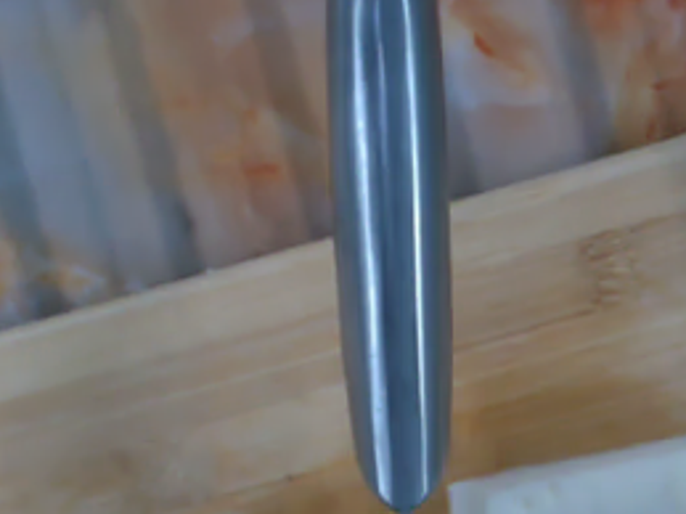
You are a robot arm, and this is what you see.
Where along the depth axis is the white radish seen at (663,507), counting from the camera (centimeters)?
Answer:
29.2 centimetres
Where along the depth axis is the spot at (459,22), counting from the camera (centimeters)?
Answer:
33.7 centimetres
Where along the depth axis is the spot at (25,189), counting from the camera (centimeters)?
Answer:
34.5 centimetres
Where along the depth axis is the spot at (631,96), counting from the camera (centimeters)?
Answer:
33.3 centimetres
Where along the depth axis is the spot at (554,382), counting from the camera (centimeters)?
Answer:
31.4 centimetres
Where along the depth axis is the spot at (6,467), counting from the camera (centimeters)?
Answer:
32.5 centimetres
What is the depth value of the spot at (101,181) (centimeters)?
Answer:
34.3 centimetres
